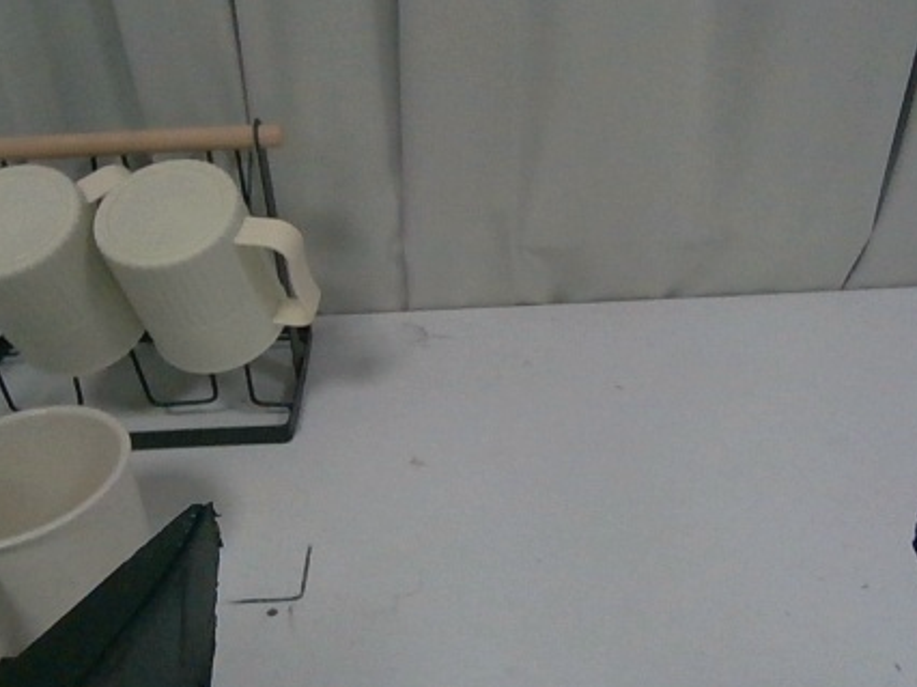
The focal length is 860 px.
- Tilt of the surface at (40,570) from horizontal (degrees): 85
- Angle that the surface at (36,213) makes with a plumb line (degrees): 62
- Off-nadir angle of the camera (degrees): 58
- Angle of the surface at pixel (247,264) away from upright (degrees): 10
